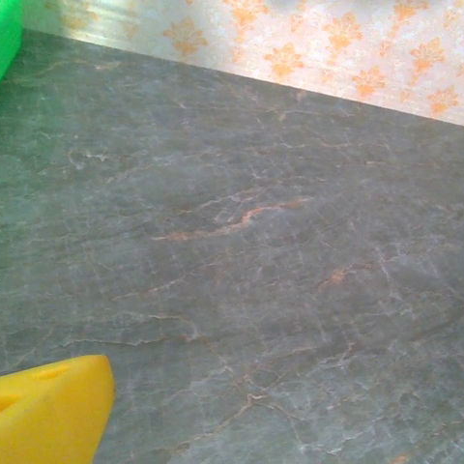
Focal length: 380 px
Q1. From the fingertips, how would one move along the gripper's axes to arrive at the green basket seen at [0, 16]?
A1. left 9.9 inches, up 3.9 inches, forward 12.0 inches

